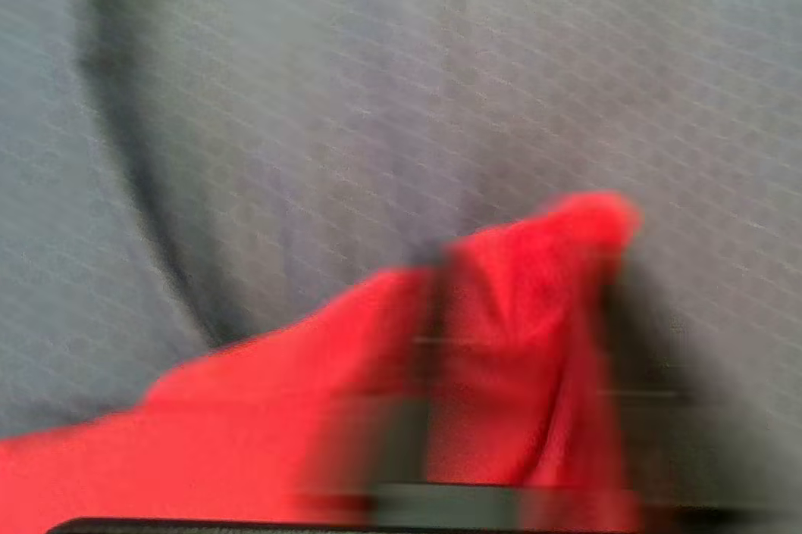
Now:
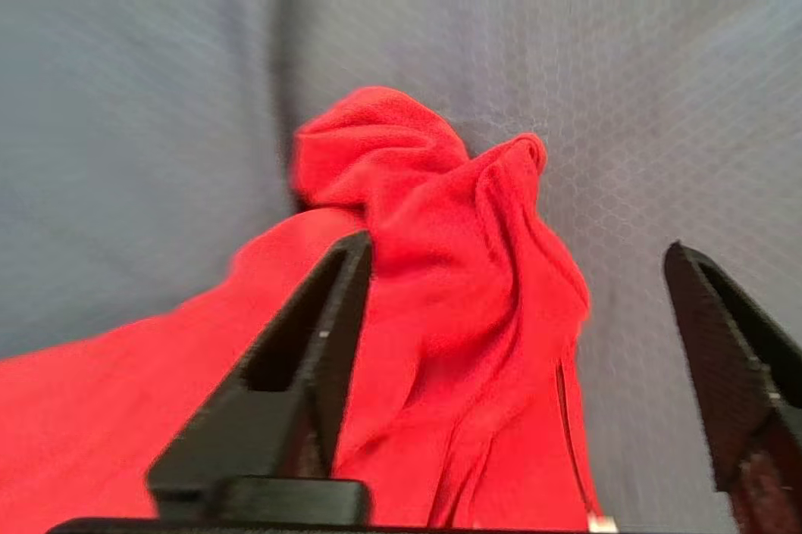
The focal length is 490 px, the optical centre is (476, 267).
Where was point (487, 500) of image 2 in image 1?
out of view
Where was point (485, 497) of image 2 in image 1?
out of view
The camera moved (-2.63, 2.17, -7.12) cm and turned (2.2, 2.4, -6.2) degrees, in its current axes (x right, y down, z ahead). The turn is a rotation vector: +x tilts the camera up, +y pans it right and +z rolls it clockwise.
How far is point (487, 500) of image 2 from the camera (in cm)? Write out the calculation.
Match in image 1: out of view, so can't triangulate
Depth ≈ 20.0 cm
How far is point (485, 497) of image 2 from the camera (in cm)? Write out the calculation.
Match in image 1: out of view, so can't triangulate
Depth ≈ 20.1 cm
